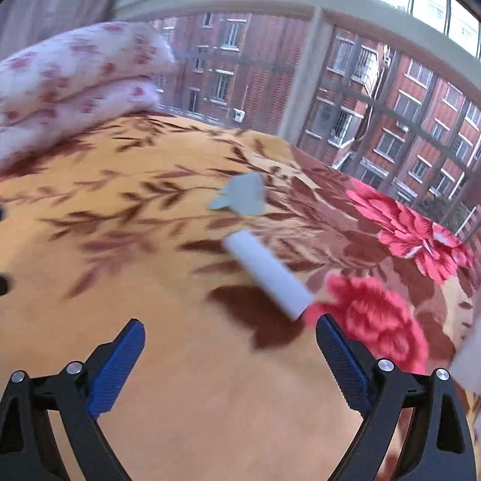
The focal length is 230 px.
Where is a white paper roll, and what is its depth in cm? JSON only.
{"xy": [287, 291], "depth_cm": 23.1}
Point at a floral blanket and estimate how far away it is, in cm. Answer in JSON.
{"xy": [109, 234], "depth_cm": 26.0}
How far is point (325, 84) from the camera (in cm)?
44.9
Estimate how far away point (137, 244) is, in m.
0.26
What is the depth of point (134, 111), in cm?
53.4
